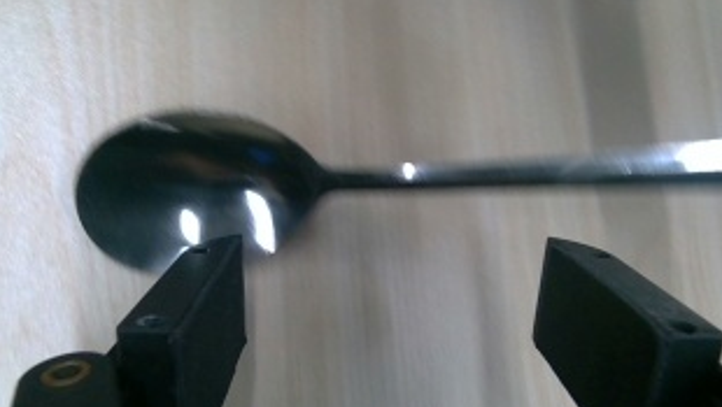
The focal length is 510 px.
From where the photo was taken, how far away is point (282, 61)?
0.444 ft

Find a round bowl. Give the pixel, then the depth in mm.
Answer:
(199, 187), 95 mm

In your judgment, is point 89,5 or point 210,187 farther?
point 89,5

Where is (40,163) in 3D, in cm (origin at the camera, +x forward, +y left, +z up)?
(11.0, 7.1, 0.9)

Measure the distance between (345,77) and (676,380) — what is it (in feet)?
0.34

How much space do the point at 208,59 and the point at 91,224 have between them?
50 mm

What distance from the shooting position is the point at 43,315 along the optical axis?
0.10 meters

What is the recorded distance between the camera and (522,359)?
14.5 cm

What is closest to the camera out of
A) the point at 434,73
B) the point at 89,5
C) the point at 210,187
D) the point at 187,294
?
the point at 187,294

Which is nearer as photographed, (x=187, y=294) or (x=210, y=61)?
(x=187, y=294)

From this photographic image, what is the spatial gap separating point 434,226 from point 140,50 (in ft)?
0.29

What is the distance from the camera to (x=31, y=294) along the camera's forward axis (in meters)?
0.10

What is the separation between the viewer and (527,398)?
143 mm

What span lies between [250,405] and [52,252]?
0.06 metres

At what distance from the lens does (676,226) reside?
17.6cm

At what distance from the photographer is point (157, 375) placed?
0.06 meters

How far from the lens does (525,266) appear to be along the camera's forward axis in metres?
0.15

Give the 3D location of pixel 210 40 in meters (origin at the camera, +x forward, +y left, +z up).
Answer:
(0.130, 0.038, 0.041)
